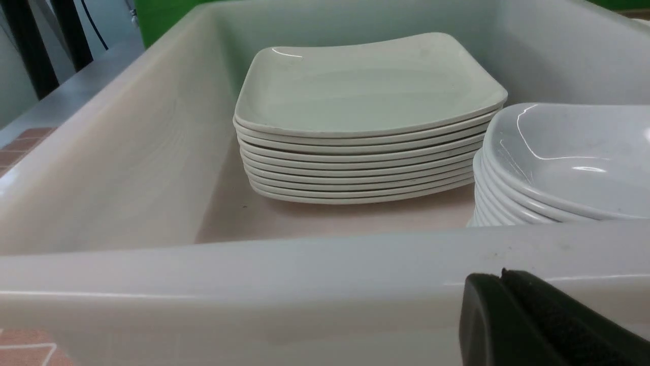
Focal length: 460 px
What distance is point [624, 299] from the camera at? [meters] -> 0.139 meters
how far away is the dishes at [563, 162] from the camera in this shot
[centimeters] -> 27.5 centimeters
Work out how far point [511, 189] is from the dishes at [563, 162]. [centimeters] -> 7.7 centimeters
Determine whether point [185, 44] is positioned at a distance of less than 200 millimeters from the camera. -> no
